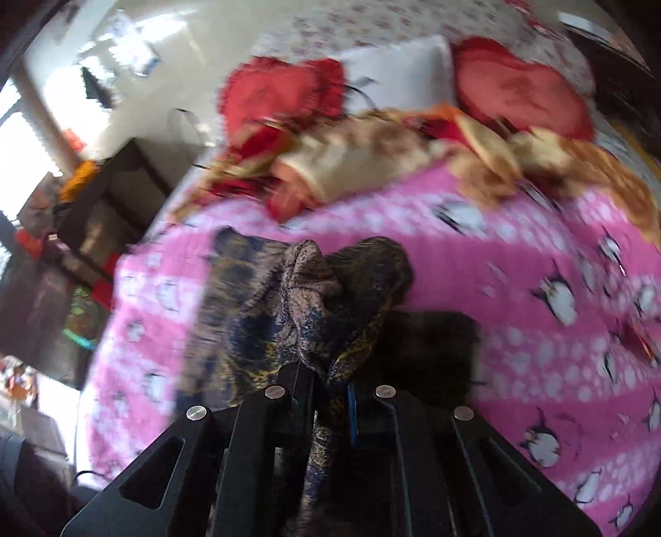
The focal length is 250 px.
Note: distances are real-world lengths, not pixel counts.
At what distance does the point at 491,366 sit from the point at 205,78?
144.2 cm

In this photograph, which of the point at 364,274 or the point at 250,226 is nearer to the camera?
the point at 364,274

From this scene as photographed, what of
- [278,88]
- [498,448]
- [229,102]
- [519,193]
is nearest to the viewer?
[498,448]

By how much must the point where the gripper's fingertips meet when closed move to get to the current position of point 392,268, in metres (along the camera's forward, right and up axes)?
(0.000, 0.030, 0.041)

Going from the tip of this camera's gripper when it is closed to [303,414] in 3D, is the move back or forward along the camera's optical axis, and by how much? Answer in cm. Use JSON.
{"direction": "back", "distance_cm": 5.7}

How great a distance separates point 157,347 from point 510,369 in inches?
17.25

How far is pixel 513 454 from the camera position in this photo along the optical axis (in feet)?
0.141

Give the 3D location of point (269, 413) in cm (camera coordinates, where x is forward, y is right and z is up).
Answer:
(6.9, -1.9, -4.2)

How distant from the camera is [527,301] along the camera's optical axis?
0.165 metres

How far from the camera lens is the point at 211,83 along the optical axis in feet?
2.844

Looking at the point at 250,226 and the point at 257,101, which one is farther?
the point at 257,101

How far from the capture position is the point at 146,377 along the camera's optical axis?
292 millimetres

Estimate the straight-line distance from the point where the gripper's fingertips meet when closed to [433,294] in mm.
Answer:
100

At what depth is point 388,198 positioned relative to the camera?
0.264 m

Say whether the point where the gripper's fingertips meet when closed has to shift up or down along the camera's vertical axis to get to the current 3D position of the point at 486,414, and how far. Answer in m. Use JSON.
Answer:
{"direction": "down", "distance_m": 0.066}

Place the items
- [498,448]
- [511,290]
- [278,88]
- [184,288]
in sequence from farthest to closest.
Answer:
[278,88]
[184,288]
[511,290]
[498,448]

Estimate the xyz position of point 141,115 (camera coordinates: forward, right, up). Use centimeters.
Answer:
(99.2, -116.5, 99.6)

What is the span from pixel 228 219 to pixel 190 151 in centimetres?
138.2

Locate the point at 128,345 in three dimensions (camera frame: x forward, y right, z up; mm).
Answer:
(322, -347, -115)

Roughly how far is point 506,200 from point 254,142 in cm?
32.0

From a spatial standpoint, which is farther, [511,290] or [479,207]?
[479,207]

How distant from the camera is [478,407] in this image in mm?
147

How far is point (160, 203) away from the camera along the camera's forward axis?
5.330 ft

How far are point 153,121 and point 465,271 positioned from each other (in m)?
1.741

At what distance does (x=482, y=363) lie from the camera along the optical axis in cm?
16.0

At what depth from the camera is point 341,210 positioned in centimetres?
27.4

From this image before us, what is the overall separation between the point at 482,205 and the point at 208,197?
1.185 feet
